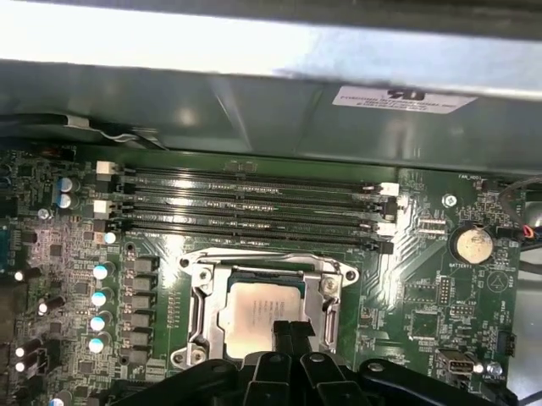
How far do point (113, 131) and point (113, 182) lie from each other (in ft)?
0.09

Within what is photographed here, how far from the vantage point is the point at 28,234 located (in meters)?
0.19

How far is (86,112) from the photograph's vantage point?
135 millimetres

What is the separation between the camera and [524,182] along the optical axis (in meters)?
0.18

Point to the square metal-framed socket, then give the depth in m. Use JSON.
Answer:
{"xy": [201, 292], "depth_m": 0.190}

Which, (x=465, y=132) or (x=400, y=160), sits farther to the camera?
(x=400, y=160)

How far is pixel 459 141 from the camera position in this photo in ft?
0.38

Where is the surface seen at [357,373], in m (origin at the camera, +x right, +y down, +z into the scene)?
(0.029, 0.054, 0.108)

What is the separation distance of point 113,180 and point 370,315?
0.16m

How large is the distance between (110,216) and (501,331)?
22.9 centimetres

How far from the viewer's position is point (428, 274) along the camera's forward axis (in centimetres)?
19.2

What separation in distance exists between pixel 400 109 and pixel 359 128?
0.02 m

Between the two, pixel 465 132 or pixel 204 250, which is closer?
pixel 465 132

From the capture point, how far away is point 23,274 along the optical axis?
7.17 inches

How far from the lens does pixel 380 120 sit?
0.10 meters

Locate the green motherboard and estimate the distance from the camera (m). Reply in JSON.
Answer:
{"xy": [416, 288], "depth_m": 0.192}

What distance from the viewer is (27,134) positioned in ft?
0.54

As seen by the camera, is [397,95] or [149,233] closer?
[397,95]

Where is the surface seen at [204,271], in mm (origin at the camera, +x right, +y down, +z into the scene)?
(-36, 36, 188)
